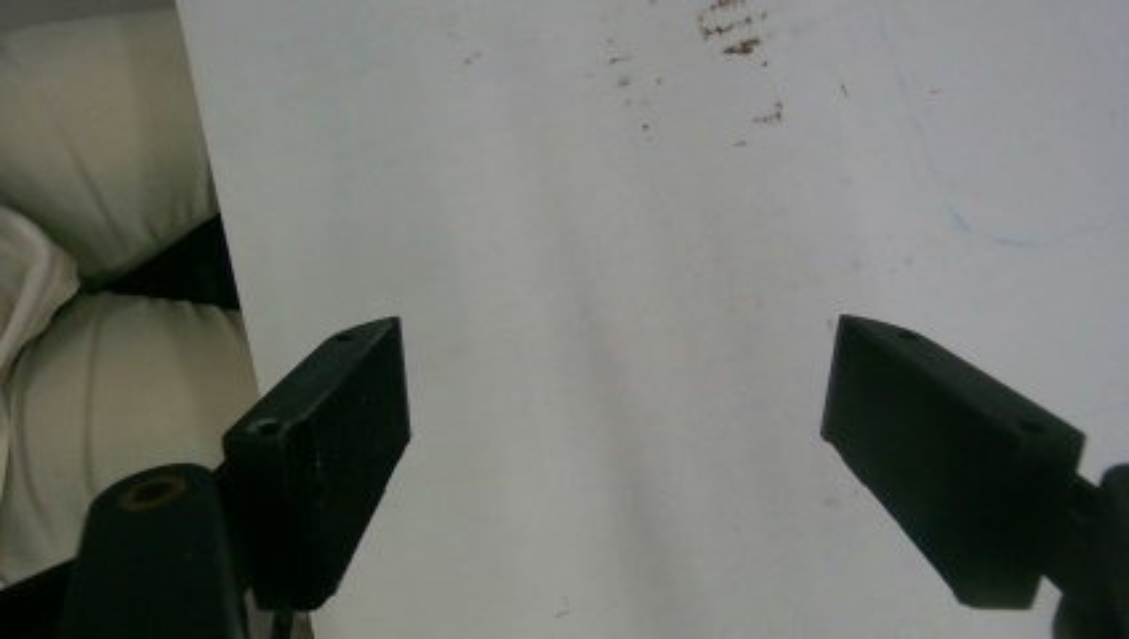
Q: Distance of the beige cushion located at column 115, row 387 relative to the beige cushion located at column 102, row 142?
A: 16.4cm
